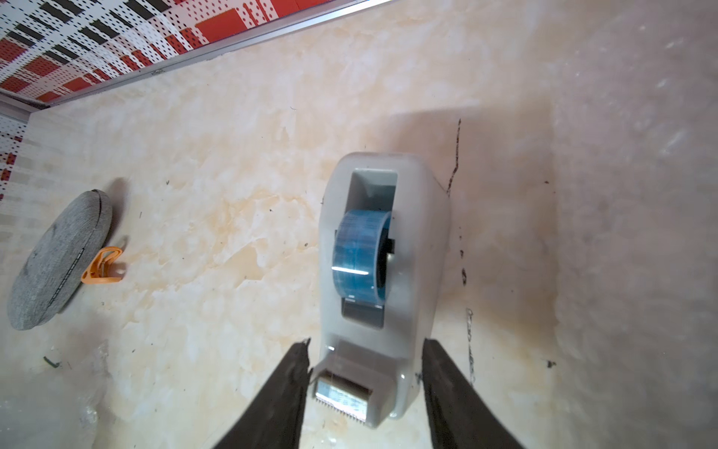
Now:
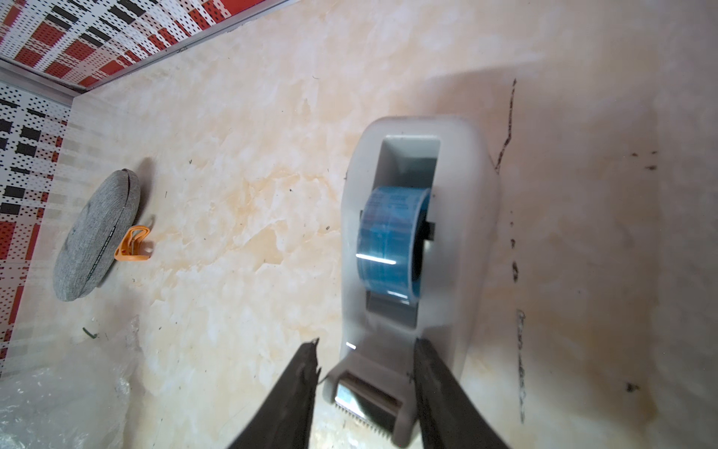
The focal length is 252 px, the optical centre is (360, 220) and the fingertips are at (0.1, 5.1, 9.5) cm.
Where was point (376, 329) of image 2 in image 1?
[351, 331]
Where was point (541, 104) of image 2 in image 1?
[479, 140]
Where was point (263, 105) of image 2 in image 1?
[243, 131]
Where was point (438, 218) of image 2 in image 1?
[397, 236]
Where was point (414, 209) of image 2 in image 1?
[378, 229]
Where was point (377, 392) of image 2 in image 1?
[351, 385]
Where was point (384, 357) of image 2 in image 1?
[358, 355]
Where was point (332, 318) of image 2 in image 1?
[311, 327]
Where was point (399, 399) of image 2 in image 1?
[370, 388]
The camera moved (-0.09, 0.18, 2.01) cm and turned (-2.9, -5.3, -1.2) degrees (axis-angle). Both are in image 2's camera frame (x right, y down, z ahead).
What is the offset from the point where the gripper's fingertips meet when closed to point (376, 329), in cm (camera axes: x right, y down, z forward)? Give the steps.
Same point in image 1: (351, 331)
Lens distortion: small
With the camera's turn undone = (351, 331) rotated by (2.9, 5.3, 1.2) degrees = (372, 316)
Shift in y = 316 − 329 = -13 px
Pixels from centre = 316 − 220 = 96 px
Depth = (focal length × move down − pixels from centre × move ahead) / shift = (252 × 0.18 − 96 × 2.01) / (-13) = (45.36 − 192.96) / (-13) = -147.6 / (-13) = 11.4 cm
Right of the camera ≈ 0.7 cm
Down from the camera ≈ 4.6 cm
From the fingertips = (right, down, depth) − fingertips = (0.7, 4.6, 11.4) − (0.1, 5.1, 9.5) = (0.6, -0.5, 1.9) cm
Between the fingers? no
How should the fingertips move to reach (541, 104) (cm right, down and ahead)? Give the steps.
Same point in image 1: (479, 140)
Lens distortion: small
With the camera's turn undone = (479, 140) rotated by (2.9, 5.3, 1.2) degrees = (513, 124)
Shift in x = 513 − 541 = -28 px
Pixels from centre = 513 − 360 = 153 px
Depth = (focal length × move right − pixels from centre × move ahead) / shift = (252 × (-0.09) − 153 × 2.01) / (-28) = (-22.68 − 307.53) / (-28) = -330.21 / (-28) = 11.8 cm
Right of the camera ≈ 8.5 cm
Down from the camera ≈ -5.1 cm
From the fingertips = (right, down, depth) − fingertips = (8.5, -5.1, 11.8) − (0.1, 5.1, 9.5) = (8.4, -10.2, 2.3) cm
Between the fingers? no
